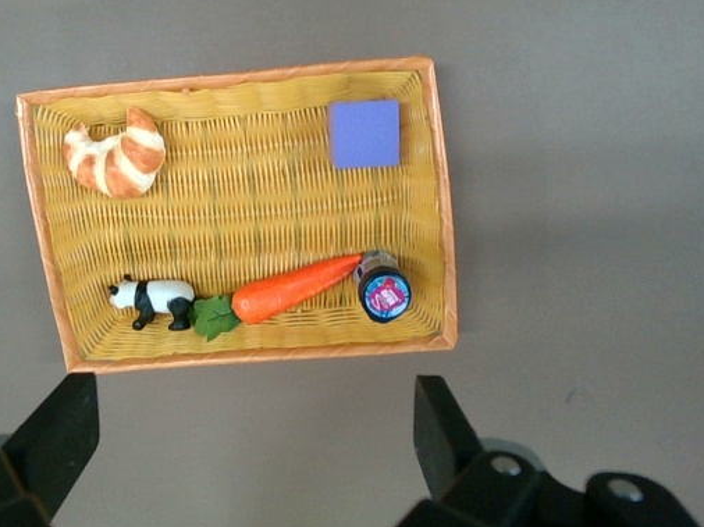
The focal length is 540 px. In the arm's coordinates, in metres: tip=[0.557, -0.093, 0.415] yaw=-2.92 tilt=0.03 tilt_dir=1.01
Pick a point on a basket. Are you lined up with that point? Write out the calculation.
Basket: pixel (249, 203)
Going straight down, the gripper lands at: (288, 219)
Offset right in the image ≈ -0.041 m
Offset up in the image ≈ 0.017 m
Image right, in the arm's axes = (cos(yaw), sin(yaw)) = (cos(-2.92), sin(-2.92)) = (-0.976, -0.220)
Image up, in the arm's axes = (-sin(yaw), cos(yaw)) = (0.220, -0.976)
Move = offset right · image right + offset up · image up = -0.041 · (-0.976, -0.220) + 0.017 · (0.220, -0.976) = (0.044, -0.008) m
Target = tip + move = (0.557, -0.093) + (0.044, -0.008) = (0.601, -0.101) m
Length of the move = √(0.044² + (-0.008)²) = 0.045 m
Lined up (within 0.02 m)? 0.045 ≥ 0.02, so no
